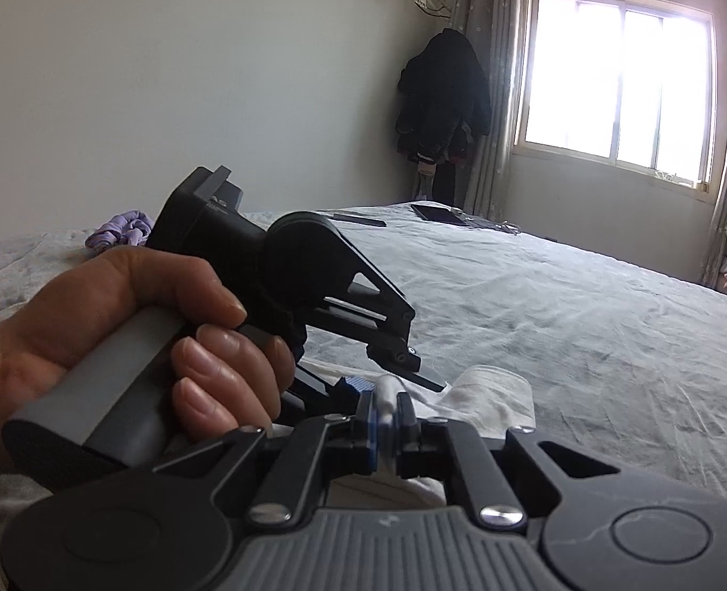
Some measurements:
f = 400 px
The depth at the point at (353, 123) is 2.15 m.
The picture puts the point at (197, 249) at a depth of 0.16 m.
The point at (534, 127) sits 2.43 m from the camera.
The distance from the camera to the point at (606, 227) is 2.14 m.
